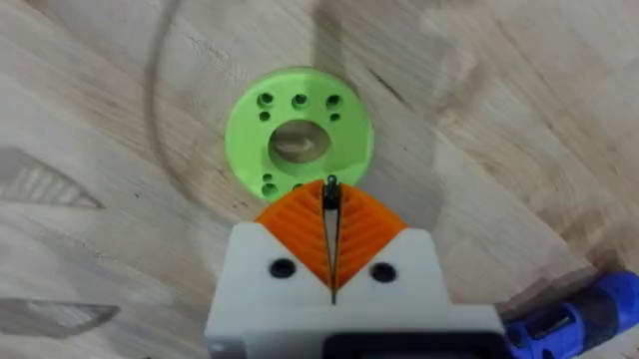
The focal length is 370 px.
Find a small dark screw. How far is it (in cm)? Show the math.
Pixel: (283, 265)
Opposite edges: (270, 272), (294, 264)
Span in the image = √((294 - 270)² + (272 - 264)²) = 25 px
Real span ≈ 1.0 cm
Distance from the camera = focal length · real span / span in the image = 370 · 1.0 / 25 = 14.8 cm
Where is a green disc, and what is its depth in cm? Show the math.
Pixel: (301, 96)
Opposite edges: (225, 145), (367, 116)
Span in the image = √((367 - 225)² + (145 - 116)²) = 145 px
Real span ≈ 8.4 cm
Distance from the camera = focal length · real span / span in the image = 370 · 8.4 / 145 = 21.4 cm
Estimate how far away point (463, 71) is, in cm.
21.7
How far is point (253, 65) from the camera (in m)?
0.212
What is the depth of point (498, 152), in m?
0.243
